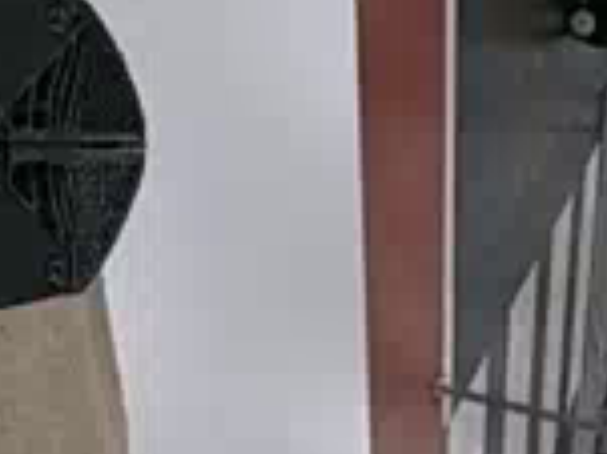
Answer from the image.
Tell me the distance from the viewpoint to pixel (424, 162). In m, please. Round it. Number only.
3.1
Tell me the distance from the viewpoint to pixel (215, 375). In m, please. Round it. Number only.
0.4
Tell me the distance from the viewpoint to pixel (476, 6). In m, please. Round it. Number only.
3.3
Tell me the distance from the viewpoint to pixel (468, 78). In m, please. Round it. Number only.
3.3
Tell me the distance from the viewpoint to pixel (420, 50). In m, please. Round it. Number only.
2.9
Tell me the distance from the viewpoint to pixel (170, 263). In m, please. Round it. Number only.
0.4
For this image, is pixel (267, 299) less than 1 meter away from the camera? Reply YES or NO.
YES
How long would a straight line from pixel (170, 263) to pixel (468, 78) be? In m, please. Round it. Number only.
3.1
